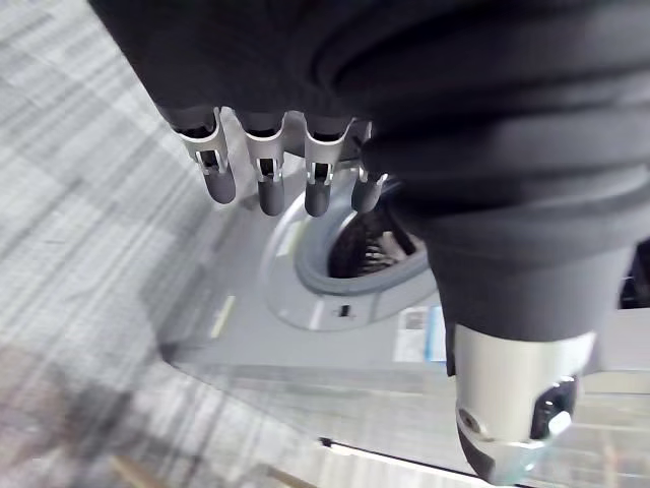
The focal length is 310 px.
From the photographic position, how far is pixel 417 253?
389 millimetres

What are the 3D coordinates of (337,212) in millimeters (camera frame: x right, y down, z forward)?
(8, -81, 616)

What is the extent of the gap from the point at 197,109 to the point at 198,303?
65.1cm

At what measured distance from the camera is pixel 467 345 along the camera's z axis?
0.088 metres

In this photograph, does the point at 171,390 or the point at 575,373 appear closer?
the point at 575,373

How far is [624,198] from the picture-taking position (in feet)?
0.180

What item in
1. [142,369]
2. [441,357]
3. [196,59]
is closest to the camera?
[196,59]

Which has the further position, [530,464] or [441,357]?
[441,357]

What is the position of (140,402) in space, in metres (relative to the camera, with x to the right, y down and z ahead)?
(-0.358, 0.275, 0.571)

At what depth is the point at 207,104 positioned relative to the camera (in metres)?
0.087

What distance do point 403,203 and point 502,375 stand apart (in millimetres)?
55

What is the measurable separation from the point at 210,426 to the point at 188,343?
0.184 meters

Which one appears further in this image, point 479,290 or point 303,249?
point 303,249

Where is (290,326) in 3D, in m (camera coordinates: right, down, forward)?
(-0.065, 0.111, 0.464)

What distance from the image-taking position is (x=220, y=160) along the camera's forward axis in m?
0.145

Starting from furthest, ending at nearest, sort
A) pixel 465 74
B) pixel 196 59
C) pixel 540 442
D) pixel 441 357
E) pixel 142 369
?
1. pixel 142 369
2. pixel 441 357
3. pixel 540 442
4. pixel 196 59
5. pixel 465 74

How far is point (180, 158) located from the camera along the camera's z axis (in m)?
0.707

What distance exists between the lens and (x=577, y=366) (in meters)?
0.080

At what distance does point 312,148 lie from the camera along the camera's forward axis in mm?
135

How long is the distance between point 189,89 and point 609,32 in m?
0.084

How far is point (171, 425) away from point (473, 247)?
0.721 m

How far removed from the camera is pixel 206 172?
0.493 ft
